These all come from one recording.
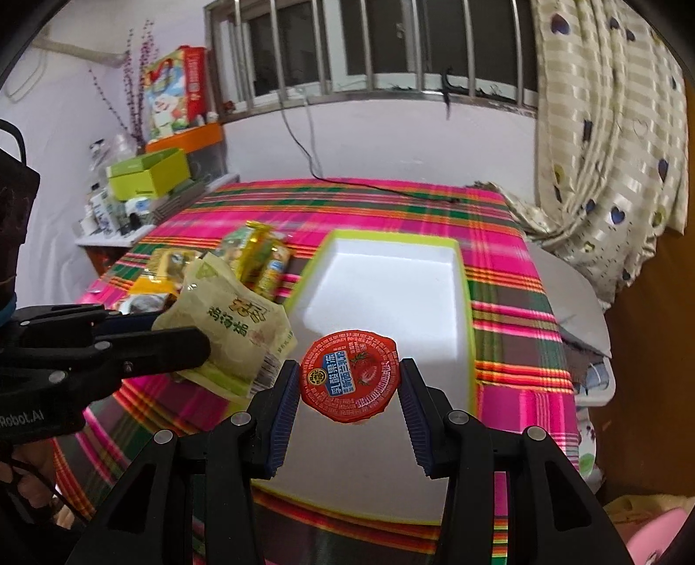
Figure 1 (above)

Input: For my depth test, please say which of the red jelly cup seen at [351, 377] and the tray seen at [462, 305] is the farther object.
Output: The tray.
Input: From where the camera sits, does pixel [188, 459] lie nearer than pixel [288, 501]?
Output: Yes.
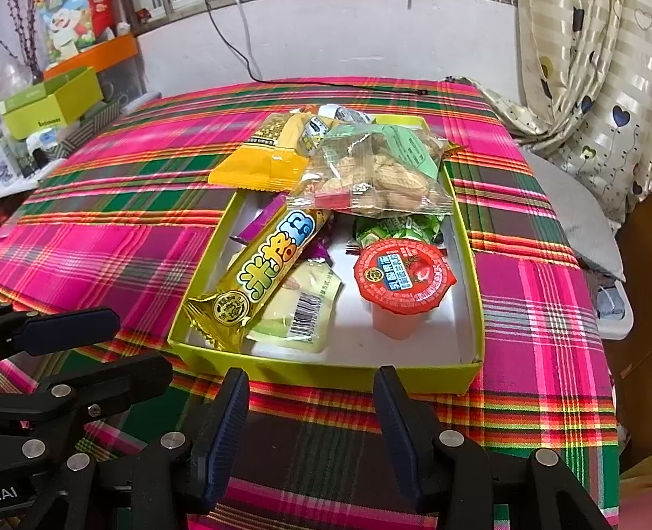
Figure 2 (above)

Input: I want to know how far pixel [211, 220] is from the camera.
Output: 10.8 inches.
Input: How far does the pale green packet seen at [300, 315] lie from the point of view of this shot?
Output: 6.7 inches.
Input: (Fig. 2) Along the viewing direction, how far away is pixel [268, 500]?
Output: 4.8 inches.
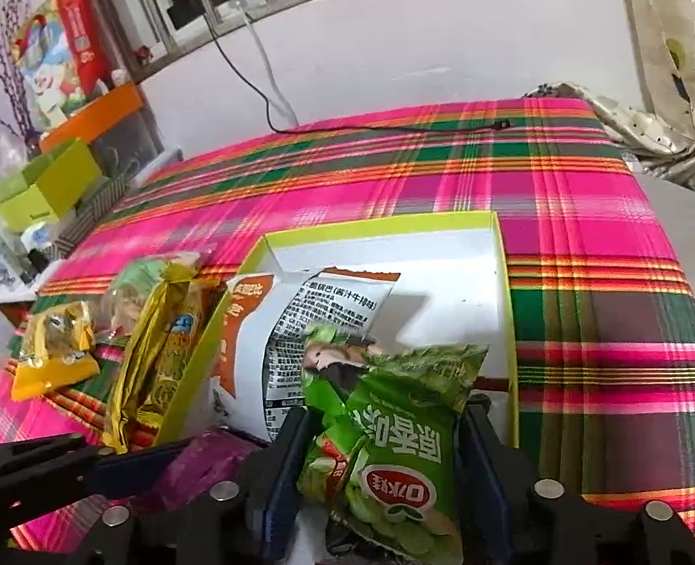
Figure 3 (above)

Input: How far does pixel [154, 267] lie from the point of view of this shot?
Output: 11.1 inches.
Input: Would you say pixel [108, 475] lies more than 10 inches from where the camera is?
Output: No.
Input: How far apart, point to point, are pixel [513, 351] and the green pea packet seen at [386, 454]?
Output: 2.6 inches.
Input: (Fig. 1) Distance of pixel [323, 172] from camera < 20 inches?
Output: No.
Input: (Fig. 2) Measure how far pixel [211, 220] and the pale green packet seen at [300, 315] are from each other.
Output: 5.9 inches.
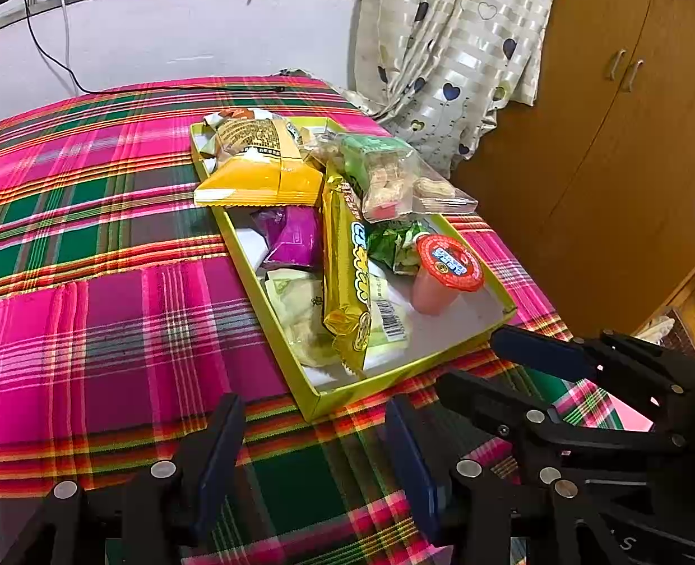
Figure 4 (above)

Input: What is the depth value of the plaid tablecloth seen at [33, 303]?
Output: 6.1 inches.
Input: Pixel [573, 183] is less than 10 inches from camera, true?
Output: No.
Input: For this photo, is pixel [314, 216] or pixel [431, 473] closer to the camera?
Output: Pixel [431, 473].
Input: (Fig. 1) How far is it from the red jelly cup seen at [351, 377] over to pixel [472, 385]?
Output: 3.8 inches.
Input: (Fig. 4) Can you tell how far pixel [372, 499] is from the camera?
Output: 5.5 inches.
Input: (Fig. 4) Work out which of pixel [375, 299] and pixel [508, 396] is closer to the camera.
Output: Pixel [508, 396].
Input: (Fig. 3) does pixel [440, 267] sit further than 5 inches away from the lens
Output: Yes.
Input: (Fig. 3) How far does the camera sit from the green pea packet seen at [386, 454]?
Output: 3.8 inches.
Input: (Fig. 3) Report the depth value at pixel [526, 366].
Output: 6.4 inches.
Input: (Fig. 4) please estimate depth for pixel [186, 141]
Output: 12.8 inches.
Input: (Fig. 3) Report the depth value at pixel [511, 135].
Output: 13.7 inches.
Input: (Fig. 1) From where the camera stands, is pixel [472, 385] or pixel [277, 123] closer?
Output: Pixel [472, 385].
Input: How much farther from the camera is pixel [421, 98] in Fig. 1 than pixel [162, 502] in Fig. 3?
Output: 18.3 inches.
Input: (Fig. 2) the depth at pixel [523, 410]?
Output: 5.5 inches.
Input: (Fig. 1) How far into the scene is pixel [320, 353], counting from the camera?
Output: 4.9 inches.
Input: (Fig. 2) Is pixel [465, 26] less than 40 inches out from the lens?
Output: Yes.
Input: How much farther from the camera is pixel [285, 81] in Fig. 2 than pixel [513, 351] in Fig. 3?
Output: 18.3 inches.
